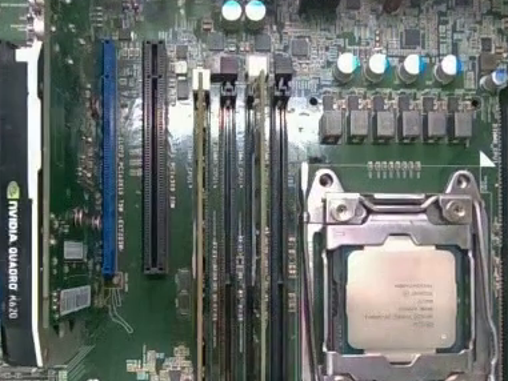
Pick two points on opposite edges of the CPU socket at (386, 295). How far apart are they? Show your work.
Physical size ~ 7.5 cm
Endpoints: (301, 296), (491, 294)
Size in the image = sqrt((491 - 301)**2 + (296 - 294)**2) = 190 px
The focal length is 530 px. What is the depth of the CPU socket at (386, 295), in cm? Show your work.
Depth = focal length * physical size / size in the image = 530 * 7.5 / 190 = 20.9 cm
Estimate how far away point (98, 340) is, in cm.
20.9
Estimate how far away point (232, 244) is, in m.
0.209
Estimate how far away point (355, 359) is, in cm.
20.5
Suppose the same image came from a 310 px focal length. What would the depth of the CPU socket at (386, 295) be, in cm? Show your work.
Depth = focal length * physical size / size in the image = 310 * 7.5 / 190 = 12.2 cm
